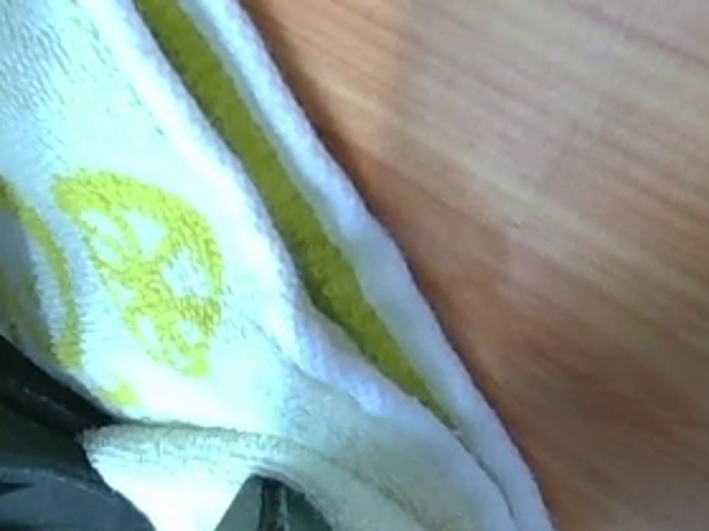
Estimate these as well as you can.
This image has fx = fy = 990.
Query: From the surface at (336, 62), how far is the towel located at (321, 428), in meters? Roughly is fine.
Result: ~0.04 m
Query: does the towel located at (321, 428) exceed 0.077 m in distance from the camera
Reply YES or NO.
Result: YES
Query: Need depth of the surface at (296, 222) from the camera. Give it in meters. Roughly is fine.
Result: ~0.11 m
Query: how far between the surface at (296, 222) and the surface at (369, 95)
Give it in meters. Roughly is fine.
Result: ~0.02 m
Query: What is the Euclidean distance between the surface at (545, 329) and the surface at (3, 511), in meters? Roughly is fine.
Result: ~0.12 m
